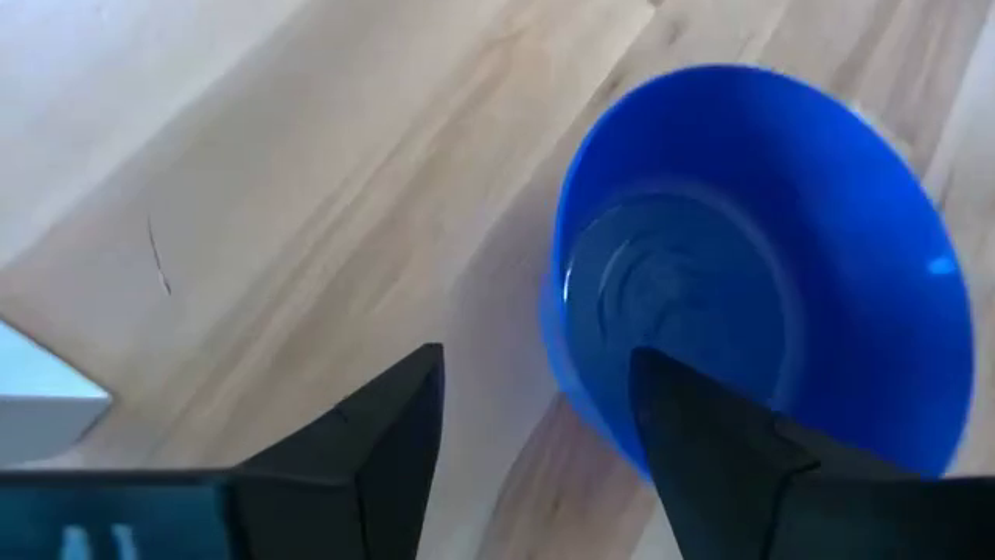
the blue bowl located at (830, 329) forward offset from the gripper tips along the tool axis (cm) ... 4.9
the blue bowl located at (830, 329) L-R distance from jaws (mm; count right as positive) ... 95
